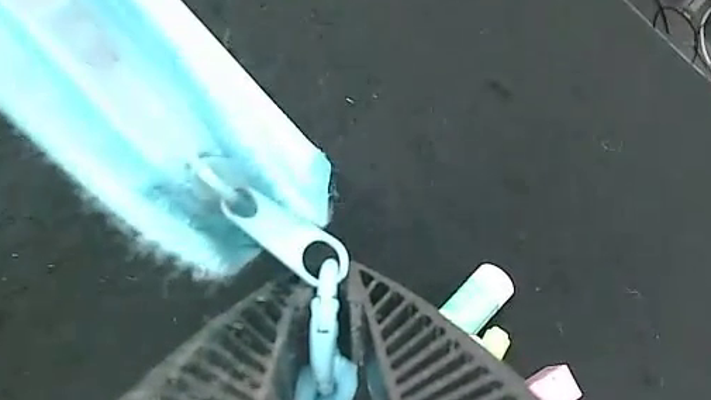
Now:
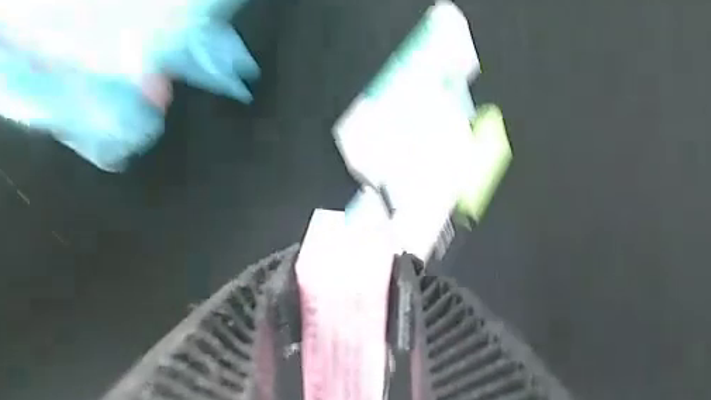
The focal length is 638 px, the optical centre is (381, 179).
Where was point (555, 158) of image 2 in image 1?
[595, 383]
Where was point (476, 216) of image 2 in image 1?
out of view
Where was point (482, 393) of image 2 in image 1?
on the gripper
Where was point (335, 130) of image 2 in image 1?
hidden
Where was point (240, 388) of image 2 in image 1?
on the gripper
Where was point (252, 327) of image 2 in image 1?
on the gripper
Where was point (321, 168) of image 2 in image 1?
hidden
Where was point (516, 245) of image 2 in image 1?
out of view
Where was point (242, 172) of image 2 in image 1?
hidden
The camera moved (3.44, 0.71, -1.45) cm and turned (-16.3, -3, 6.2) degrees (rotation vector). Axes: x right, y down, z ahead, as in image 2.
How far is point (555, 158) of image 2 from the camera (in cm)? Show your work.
Match in image 1: (595, 383)
Lens distortion: small
Without the rotation = (595, 383) rotated by (16.3, 3, -6.2) degrees = (634, 172)
Shift in x = 634 - 555 = 79 px
Pixels from centre = 634 - 381 = 253 px
Depth = (focal length * move right - pixels from centre * move ahead) / shift = (638 * 3.44 - 253 * (-1.45)) / 79 = (2194.72 - (-366.85)) / 79 = 2561.57 / 79 = 32.4 cm
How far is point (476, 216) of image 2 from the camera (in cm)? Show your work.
Match in image 1: out of view, so can't triangulate
Depth by eye ≈ 31.8 cm
